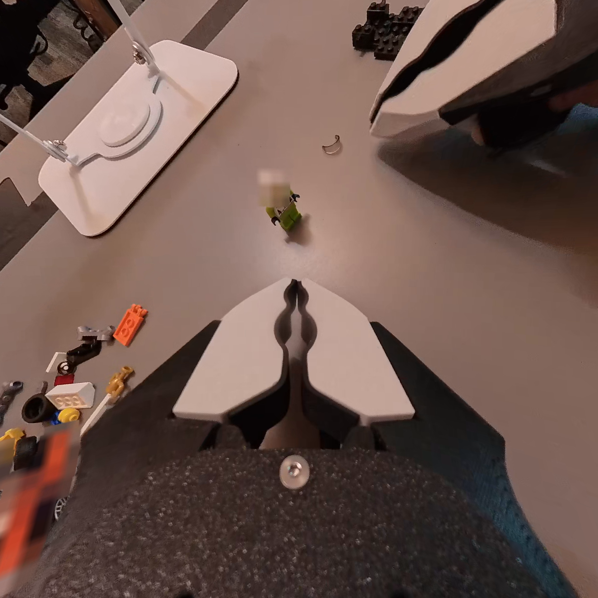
depth to the black tyre near (34, 409): 19.0 cm
the white brick near (71, 396) camera depth: 18.4 cm
estimated 3D distance, the black tyre near (34, 409) to the orange plate near (131, 328): 9.3 cm
the white brick near (71, 396) to the spot at pixel (586, 450) dist: 30.0 cm
measured distance the spot at pixel (540, 93) to the spot at pixel (481, 273): 7.9 cm
less depth (the spot at pixel (540, 93) vs the orange plate near (131, 328)): the spot at pixel (540, 93)
